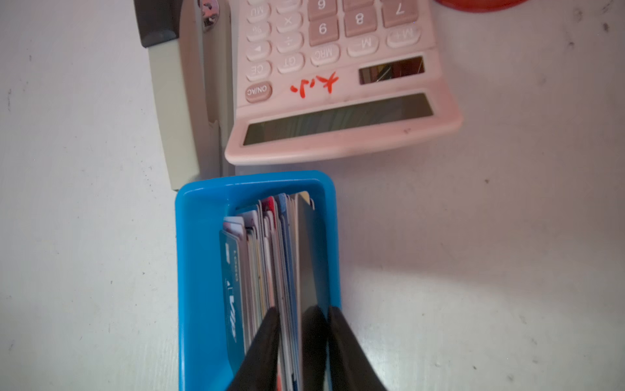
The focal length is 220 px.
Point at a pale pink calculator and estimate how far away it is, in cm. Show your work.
Location: (343, 90)
Opposite edges: (237, 82), (445, 82)
Size in the image = 445 − 237 = 208 px
Actual size ≈ 11.8 cm
Distance from the camera = focal length × actual size / size in the image = 220 × 11.8 / 208 = 12.5 cm
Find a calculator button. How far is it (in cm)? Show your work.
Location: (322, 29)
Opposite edges: (308, 34), (338, 27)
Size in the image = √((338 − 308)² + (34 − 27)²) = 31 px
Actual size ≈ 1.7 cm
Distance from the camera = focal length × actual size / size in the image = 220 × 1.7 / 31 = 12.1 cm
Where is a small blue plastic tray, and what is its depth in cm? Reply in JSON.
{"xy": [207, 200], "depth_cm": 13.6}
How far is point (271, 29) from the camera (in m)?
0.14
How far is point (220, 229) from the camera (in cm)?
14.6
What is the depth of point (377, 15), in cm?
12.4
